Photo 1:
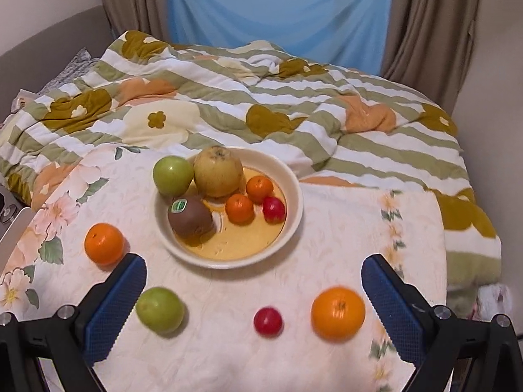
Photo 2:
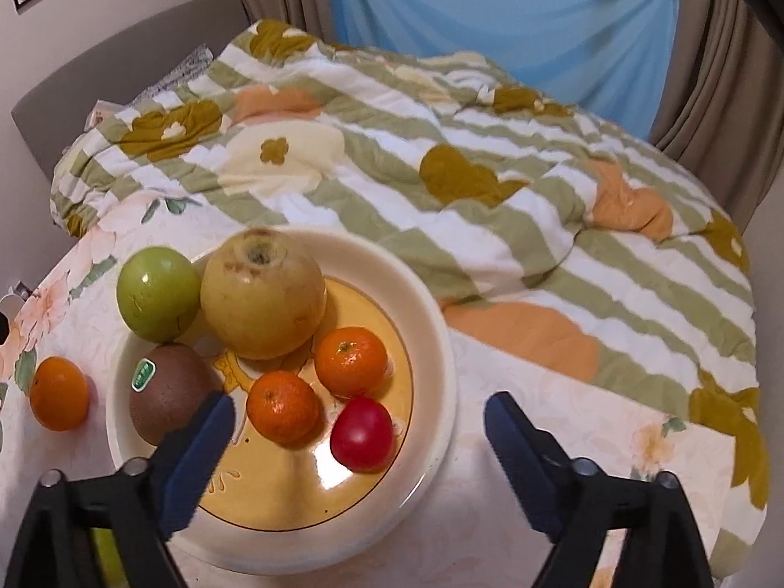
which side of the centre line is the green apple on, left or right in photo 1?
left

